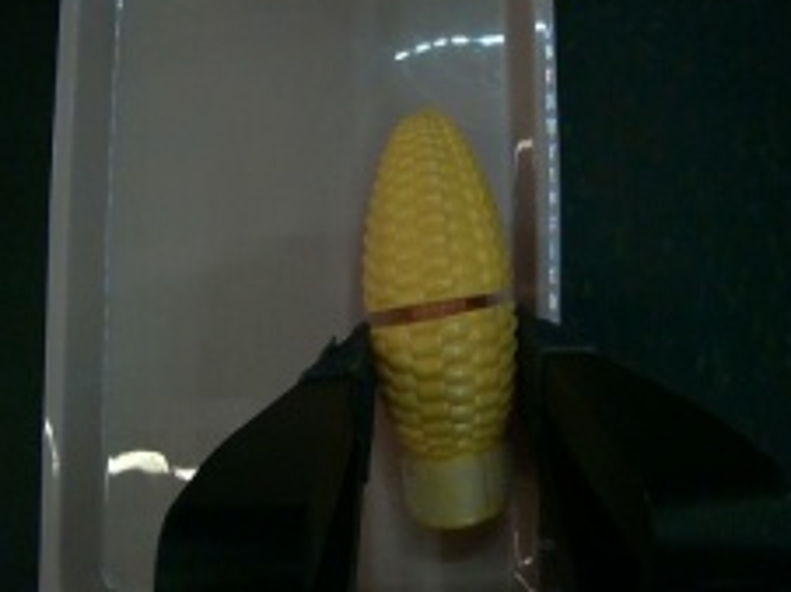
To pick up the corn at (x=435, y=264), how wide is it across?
about 34 mm
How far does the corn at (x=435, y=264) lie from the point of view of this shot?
about 129 mm
